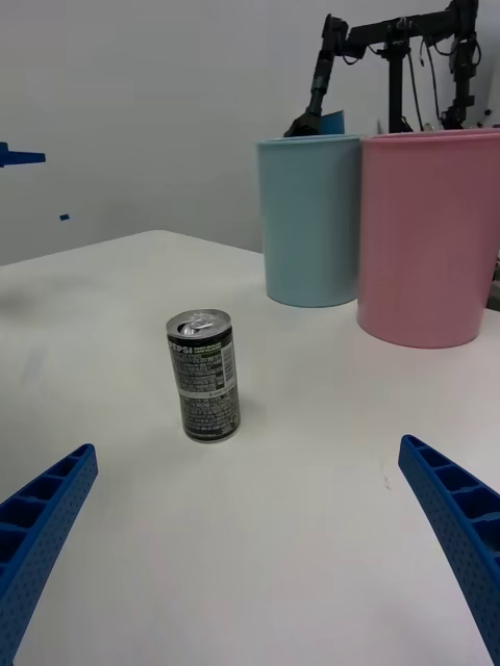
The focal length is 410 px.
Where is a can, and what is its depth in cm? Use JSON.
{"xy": [203, 374], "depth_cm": 31.8}
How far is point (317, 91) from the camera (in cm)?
95.6
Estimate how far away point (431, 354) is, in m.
0.457
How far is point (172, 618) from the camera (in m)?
0.224
